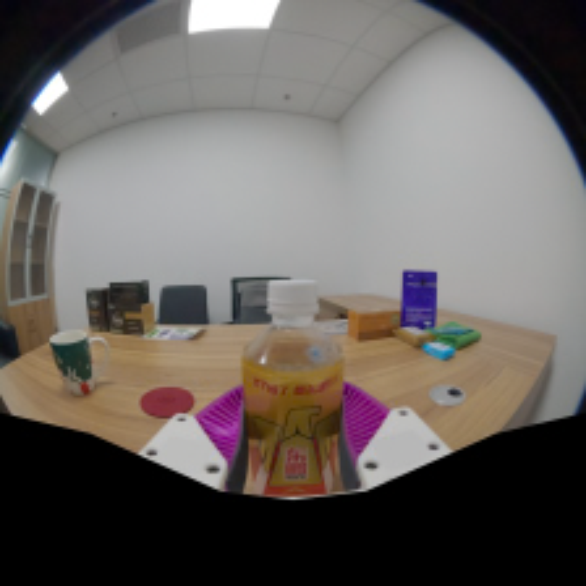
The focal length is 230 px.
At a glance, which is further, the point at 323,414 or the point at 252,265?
the point at 252,265

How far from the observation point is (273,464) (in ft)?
0.367

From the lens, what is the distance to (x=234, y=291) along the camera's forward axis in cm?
149.9

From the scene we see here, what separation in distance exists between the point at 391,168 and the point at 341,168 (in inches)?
29.79

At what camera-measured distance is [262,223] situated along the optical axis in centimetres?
176.4

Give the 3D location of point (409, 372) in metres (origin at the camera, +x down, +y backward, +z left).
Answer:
(0.155, -0.377, -0.219)

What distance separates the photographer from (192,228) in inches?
62.89

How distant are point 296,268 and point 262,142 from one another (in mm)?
1198

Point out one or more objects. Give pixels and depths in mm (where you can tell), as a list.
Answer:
- round magenta coaster [168,401]: 266 mm
- green cup [74,359]
- purple box [419,296]: 644 mm
- wooden table [498,367]
- clear bottle [294,393]

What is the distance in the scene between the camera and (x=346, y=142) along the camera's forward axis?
72.23 inches

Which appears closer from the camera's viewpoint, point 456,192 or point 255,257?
point 456,192

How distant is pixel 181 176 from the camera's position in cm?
153.8

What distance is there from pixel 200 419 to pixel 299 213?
6.252ft

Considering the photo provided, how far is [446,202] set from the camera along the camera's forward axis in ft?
3.028

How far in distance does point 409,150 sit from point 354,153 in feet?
2.438

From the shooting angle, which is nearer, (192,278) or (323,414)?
(323,414)

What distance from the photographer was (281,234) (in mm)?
1814

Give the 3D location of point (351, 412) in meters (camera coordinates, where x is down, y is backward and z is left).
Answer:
(0.063, -0.104, -0.030)
